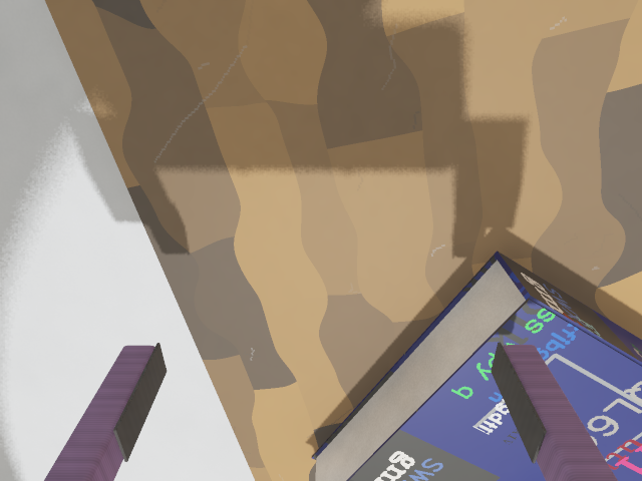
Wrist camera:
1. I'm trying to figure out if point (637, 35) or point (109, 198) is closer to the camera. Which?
point (637, 35)
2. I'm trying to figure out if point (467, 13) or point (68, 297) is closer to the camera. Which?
point (467, 13)
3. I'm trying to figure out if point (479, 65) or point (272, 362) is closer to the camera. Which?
point (479, 65)
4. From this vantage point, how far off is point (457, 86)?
13.5 centimeters
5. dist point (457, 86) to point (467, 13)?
2.1 centimeters
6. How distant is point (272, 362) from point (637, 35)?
17.4 centimeters
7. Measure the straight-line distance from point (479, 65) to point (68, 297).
17.8 centimeters
